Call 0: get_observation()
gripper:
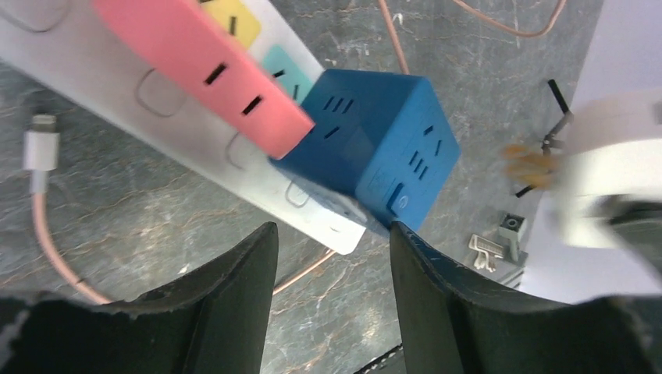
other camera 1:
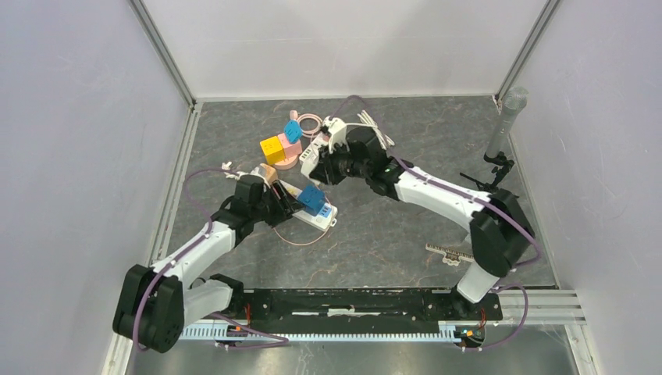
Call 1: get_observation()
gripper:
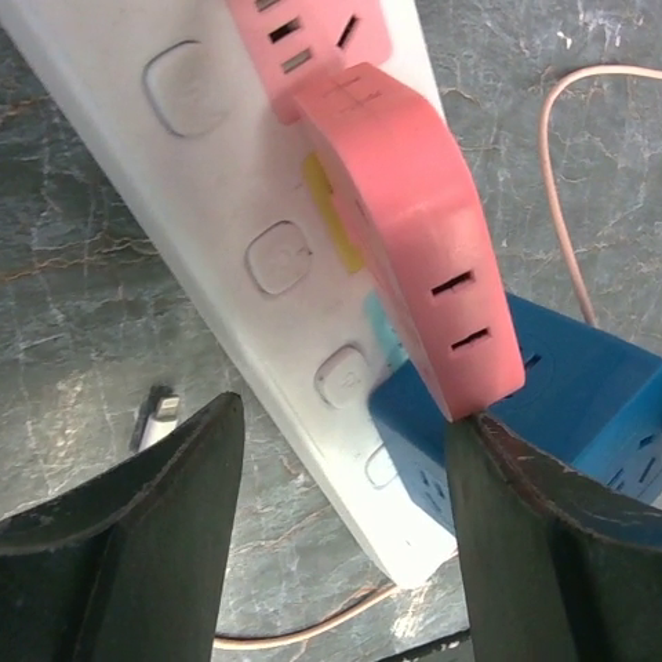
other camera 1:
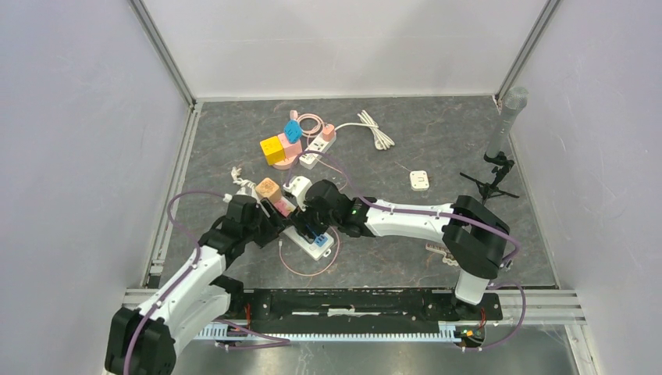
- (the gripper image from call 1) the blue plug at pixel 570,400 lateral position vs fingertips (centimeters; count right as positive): 5.8
